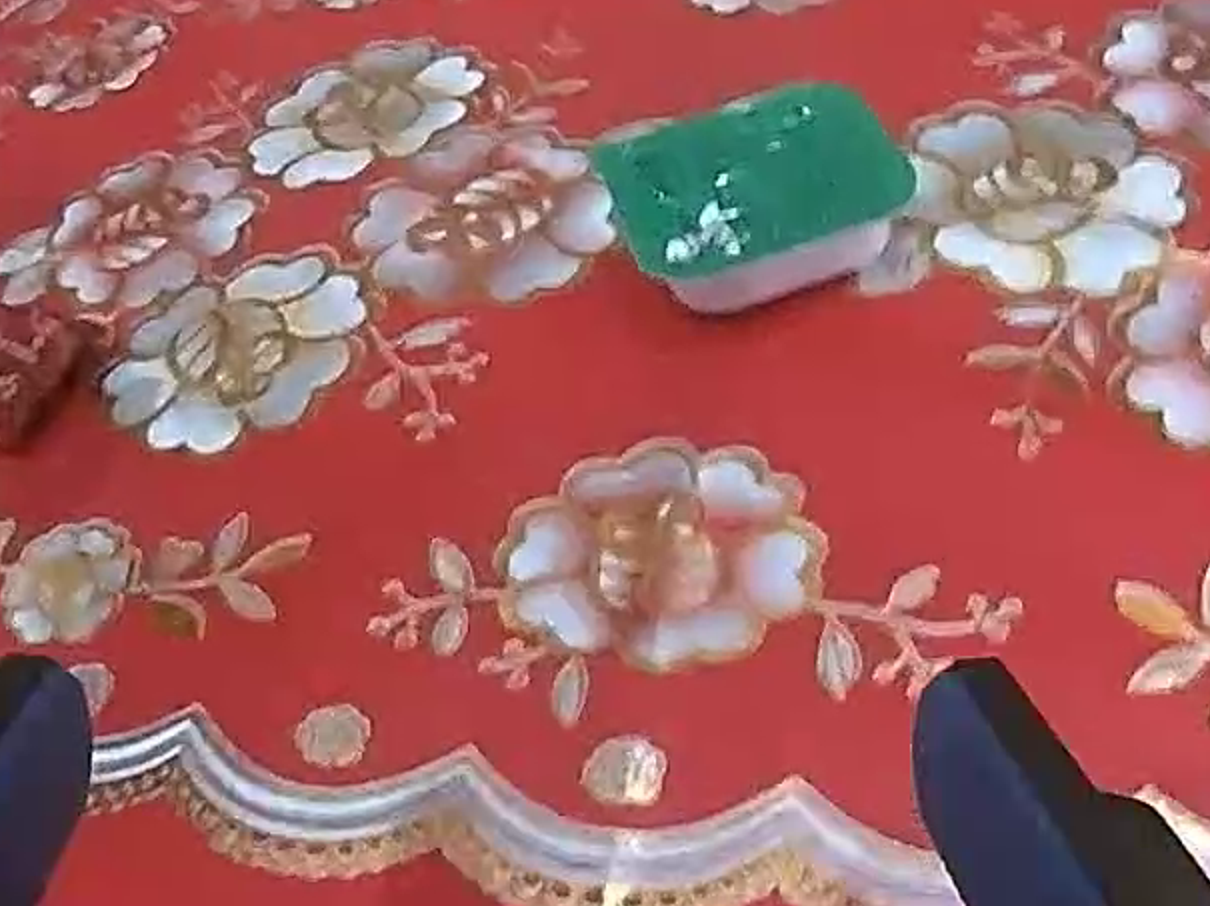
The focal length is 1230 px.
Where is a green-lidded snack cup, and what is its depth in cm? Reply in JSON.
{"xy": [753, 189], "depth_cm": 21.7}
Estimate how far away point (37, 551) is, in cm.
23.2
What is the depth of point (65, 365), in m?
0.262
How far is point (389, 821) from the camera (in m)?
0.175
